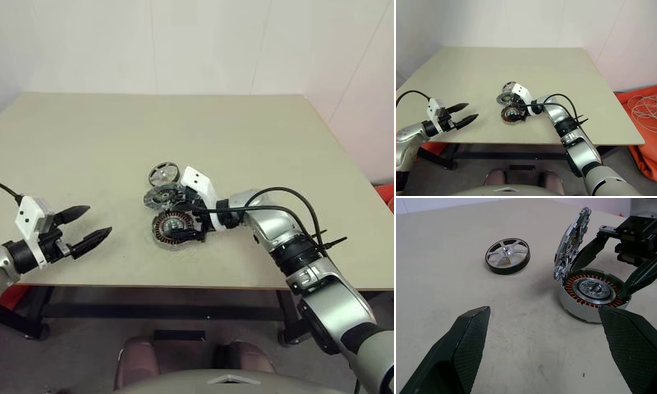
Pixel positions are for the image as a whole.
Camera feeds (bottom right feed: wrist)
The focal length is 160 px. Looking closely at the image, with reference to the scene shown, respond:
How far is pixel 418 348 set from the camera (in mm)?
169

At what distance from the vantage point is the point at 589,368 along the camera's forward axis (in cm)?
15.4

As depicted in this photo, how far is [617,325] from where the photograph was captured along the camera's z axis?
0.082 m

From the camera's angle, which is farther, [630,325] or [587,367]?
[587,367]

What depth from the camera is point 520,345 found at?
6.77 inches

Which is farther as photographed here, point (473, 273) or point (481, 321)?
point (473, 273)

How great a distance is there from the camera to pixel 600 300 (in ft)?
0.624

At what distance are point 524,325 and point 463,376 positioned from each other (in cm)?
12.9

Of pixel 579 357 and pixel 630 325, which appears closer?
pixel 630 325

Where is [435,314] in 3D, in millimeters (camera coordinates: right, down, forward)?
(-115, 23, 202)

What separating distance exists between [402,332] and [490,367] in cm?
11.6

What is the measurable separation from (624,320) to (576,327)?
0.117m

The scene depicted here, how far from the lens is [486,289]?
0.240m

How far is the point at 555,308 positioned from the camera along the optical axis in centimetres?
21.2

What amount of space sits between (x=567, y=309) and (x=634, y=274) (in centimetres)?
8.2

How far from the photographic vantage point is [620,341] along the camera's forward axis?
0.080 m

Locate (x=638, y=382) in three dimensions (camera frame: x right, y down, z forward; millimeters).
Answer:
(47, 36, 66)
